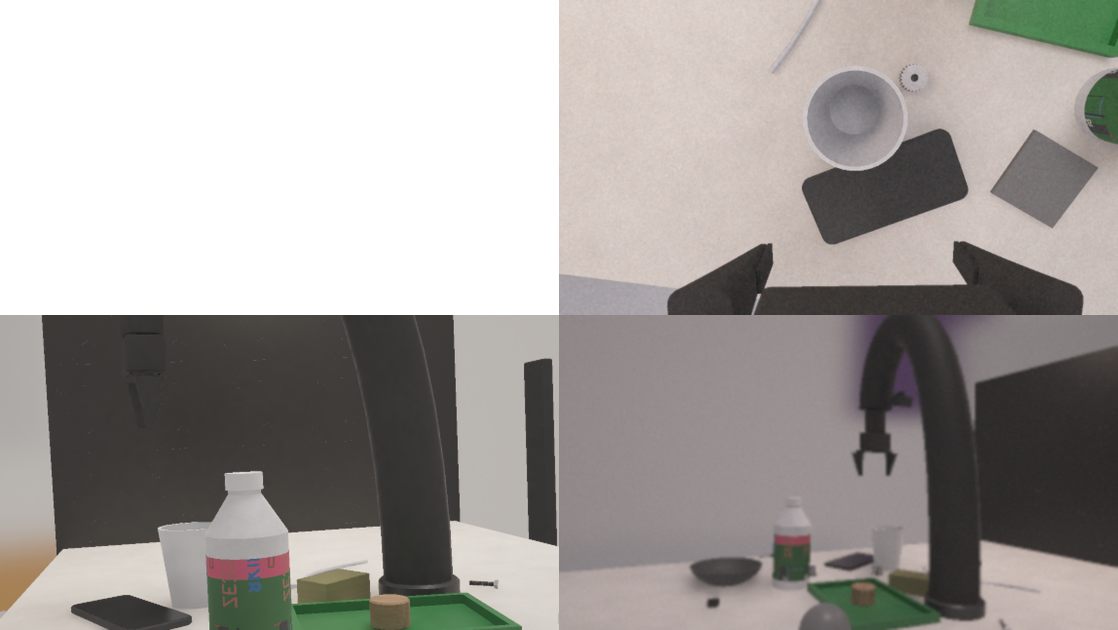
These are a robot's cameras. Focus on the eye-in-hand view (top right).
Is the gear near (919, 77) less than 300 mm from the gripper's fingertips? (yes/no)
yes

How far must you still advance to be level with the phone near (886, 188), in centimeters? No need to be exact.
19 cm in the pointing direction.

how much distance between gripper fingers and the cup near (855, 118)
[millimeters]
200 mm from the fingertips.

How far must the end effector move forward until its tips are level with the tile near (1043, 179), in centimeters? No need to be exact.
Roughly 19 cm.

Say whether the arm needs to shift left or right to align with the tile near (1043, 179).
Right for the tile near (1043, 179).

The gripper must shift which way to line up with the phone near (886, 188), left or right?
Right for the phone near (886, 188).

